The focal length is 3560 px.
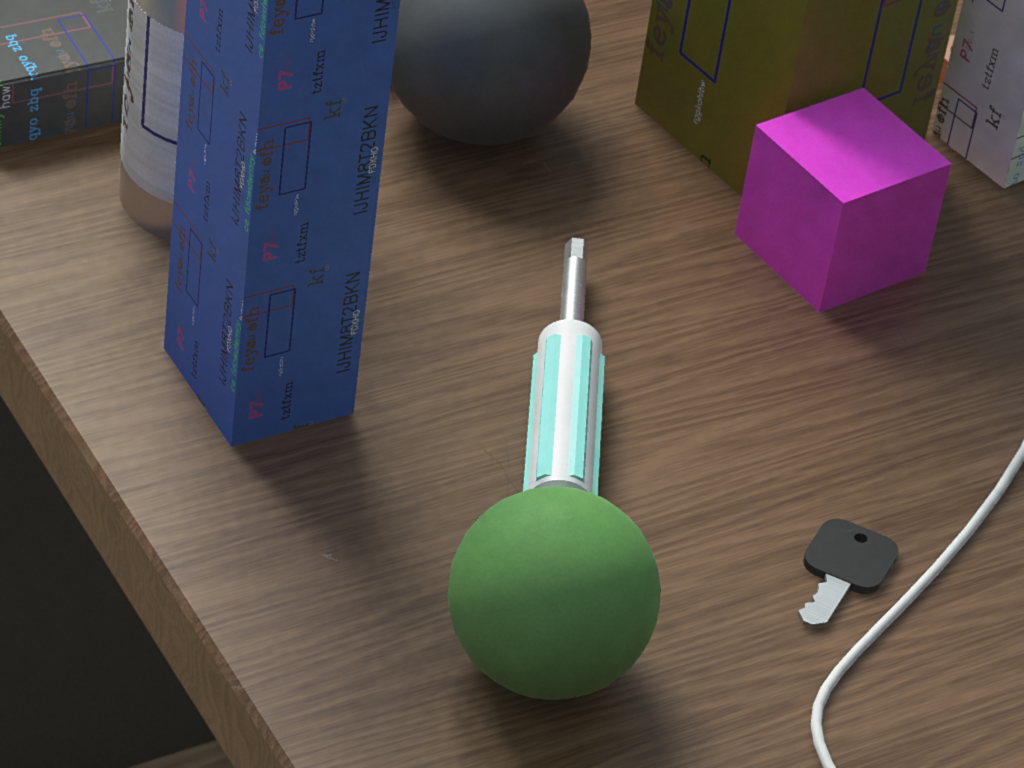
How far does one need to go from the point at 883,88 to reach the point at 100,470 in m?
0.288

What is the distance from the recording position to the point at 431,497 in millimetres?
1012

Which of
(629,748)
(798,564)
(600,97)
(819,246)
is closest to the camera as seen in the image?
(629,748)

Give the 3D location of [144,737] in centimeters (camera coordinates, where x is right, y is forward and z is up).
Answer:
(-20.4, 197.8, -19.7)

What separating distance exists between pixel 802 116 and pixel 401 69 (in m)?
0.126

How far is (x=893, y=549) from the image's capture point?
1013mm

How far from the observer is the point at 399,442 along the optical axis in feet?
3.372

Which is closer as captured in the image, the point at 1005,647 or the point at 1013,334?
the point at 1005,647

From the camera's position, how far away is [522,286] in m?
1.088

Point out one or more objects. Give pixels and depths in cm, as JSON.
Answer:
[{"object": "key", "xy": [844, 566], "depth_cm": 100.5}, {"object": "screwdriver", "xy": [567, 390], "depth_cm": 102.3}]

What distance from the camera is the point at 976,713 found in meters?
0.971

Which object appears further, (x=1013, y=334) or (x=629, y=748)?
(x=1013, y=334)

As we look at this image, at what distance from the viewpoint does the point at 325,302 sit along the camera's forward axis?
3.275ft

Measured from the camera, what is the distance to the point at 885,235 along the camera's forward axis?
1.090 meters

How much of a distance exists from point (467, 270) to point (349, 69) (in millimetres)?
156

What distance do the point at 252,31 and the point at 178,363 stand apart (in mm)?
142

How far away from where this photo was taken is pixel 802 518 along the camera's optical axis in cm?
102.3

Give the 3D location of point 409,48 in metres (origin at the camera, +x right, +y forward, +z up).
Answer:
(-0.032, 1.103, 0.104)
